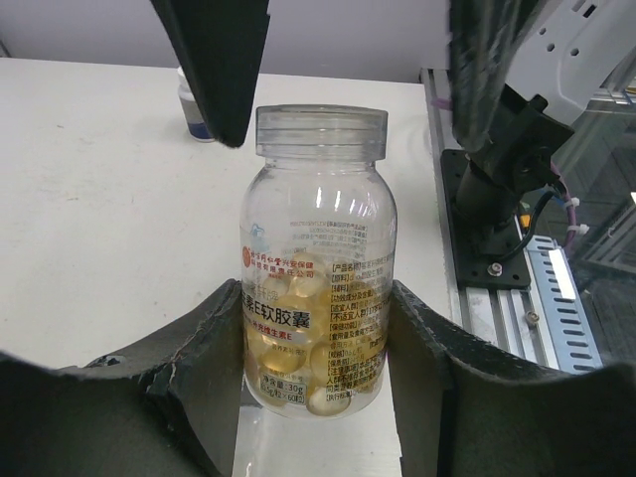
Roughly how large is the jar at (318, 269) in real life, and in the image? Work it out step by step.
Actual size ≈ 9.2 cm
Endpoints: (318, 105), (318, 417)
Apparent size = 417 - 105 = 312 px
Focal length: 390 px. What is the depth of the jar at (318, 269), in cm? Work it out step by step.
Depth = focal length × actual size / apparent size = 390 × 9.2 / 312 = 11.5 cm
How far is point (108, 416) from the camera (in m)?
0.054
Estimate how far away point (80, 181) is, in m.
0.457
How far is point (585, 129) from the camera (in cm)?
53.3
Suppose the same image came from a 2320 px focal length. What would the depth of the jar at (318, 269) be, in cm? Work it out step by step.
Depth = focal length × actual size / apparent size = 2320 × 9.2 / 312 = 68.4 cm
